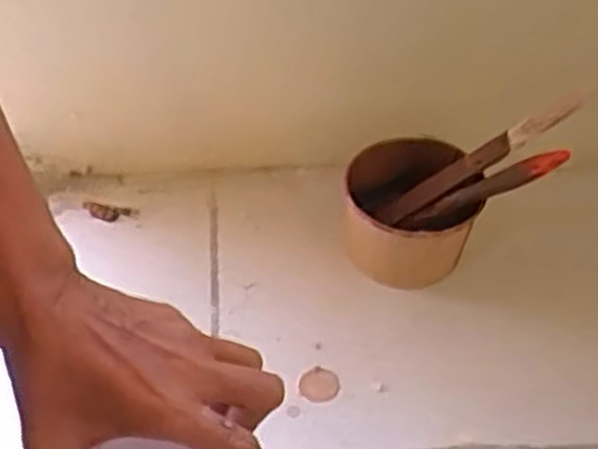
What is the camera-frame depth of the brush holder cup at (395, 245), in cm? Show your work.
Edges: (414, 137), (414, 289)
Real size across the view ≈ 11.7 cm
Size in pixels = 289 - 137 = 152 px
Focal length ≈ 810 px
Depth = focal length * real size / size in pixels = 810 * 11.7 / 152 = 62.3 cm
